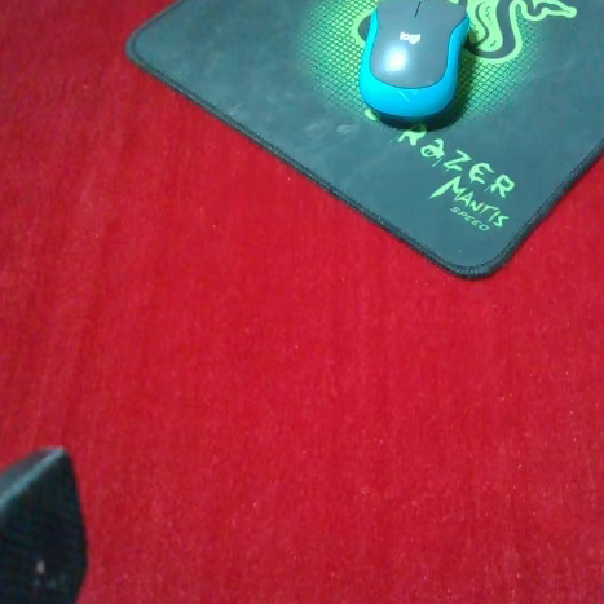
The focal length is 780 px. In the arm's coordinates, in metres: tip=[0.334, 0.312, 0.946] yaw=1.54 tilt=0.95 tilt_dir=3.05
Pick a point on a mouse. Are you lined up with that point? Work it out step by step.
Mouse: at (417, 34)
Where the gripper would land if lowered straight down: below the image
Gap right in the image: about 0.034 m
Gap up in the image: about 0.308 m
Image right, in the arm's axes = (cos(yaw), sin(yaw)) = (cos(1.54), sin(1.54)) = (0.031, 1.000)
Image up, in the arm's axes = (-sin(yaw), cos(yaw)) = (-1.000, 0.031)
Move = gap right * image right + gap up * image up = 0.034 * (0.031, 1.000) + 0.308 * (-1.000, 0.031) = (-0.307, 0.044) m
Goal = tip + move = (0.334, 0.312) + (-0.307, 0.044) = (0.027, 0.356) m
Distance to move = sqrt((-0.307)^2 + 0.044^2) = 0.310 m
Lined up (within 0.02 m)? 0.310 >= 0.02, so no
